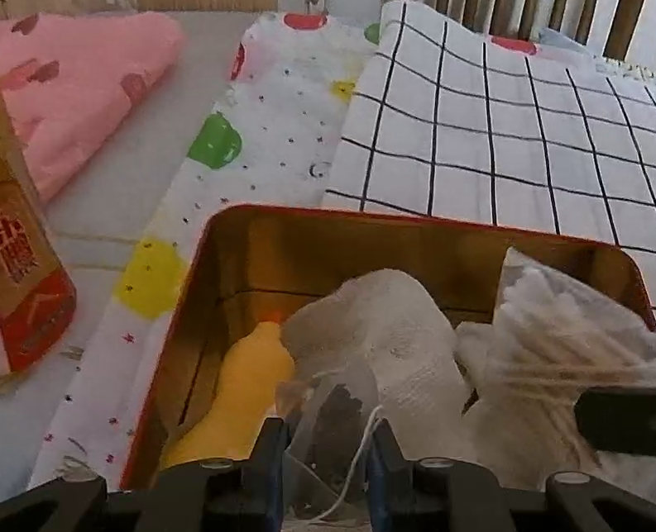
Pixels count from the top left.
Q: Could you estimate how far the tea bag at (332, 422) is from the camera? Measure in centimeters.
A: About 13.8 centimeters.
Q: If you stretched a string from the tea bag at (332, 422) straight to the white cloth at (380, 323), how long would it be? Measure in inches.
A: Looks like 3.3 inches.
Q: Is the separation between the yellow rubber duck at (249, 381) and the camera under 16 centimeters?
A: nope
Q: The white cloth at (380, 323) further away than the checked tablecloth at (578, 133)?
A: nope
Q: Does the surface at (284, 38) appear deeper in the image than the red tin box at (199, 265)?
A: yep
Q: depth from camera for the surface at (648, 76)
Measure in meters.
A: Maybe 0.509 meters.
